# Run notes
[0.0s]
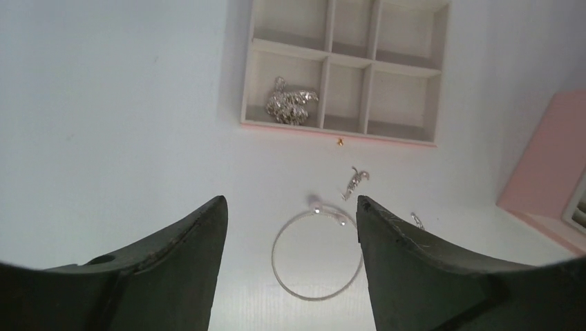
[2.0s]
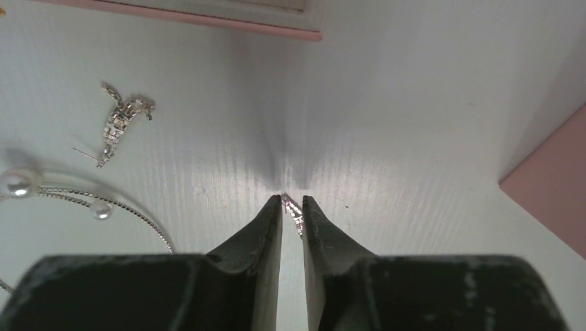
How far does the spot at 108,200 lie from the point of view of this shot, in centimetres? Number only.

15.5

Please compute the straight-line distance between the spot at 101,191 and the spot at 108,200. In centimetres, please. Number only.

0.6

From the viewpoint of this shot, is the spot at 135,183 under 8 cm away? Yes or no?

no

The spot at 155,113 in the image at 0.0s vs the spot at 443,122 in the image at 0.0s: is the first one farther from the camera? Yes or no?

no

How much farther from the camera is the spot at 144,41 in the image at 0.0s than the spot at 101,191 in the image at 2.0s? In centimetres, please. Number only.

15.3

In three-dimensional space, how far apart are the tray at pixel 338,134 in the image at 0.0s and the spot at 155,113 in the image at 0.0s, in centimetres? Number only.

19.4

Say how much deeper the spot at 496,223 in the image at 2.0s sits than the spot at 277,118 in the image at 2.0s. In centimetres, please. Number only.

3.9

